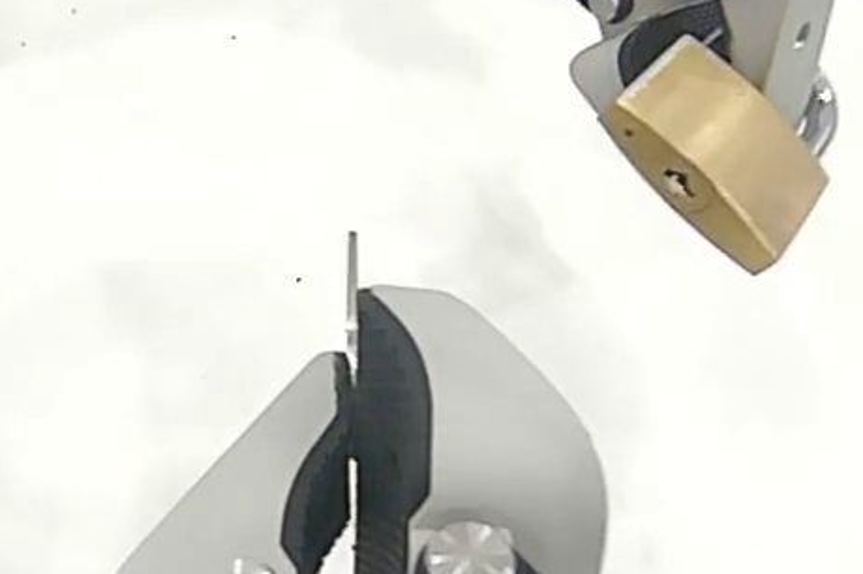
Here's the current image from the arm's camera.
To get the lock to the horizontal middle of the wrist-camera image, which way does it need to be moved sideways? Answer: Left
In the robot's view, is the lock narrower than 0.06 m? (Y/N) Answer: Y
